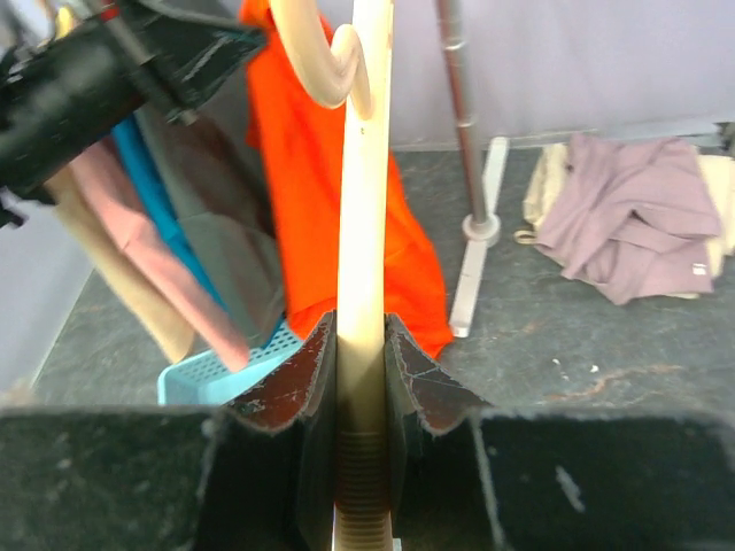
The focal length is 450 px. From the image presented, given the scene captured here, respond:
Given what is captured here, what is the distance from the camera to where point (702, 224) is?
1.905 ft

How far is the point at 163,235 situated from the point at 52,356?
2.006 ft

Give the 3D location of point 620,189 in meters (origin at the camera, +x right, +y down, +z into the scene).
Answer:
(0.356, -0.122, 0.625)

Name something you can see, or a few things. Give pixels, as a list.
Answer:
- orange shirt (333, 195)

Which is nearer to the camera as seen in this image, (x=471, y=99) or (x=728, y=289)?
(x=471, y=99)

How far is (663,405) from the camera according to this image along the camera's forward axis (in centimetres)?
54.6

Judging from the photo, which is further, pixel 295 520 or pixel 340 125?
pixel 340 125

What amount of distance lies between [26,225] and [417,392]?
40.02 inches

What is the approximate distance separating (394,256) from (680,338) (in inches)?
15.73

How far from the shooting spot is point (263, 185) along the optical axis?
536 mm

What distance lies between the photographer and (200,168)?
0.42 metres

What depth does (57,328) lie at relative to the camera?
860 millimetres

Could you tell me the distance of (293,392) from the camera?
85 millimetres

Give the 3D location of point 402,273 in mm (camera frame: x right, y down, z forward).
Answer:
(40, -4, 509)

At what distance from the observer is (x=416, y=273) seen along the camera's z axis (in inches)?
20.11

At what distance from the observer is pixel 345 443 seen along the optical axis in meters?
0.11

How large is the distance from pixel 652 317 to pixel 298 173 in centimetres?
50.5

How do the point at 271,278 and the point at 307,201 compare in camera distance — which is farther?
the point at 271,278
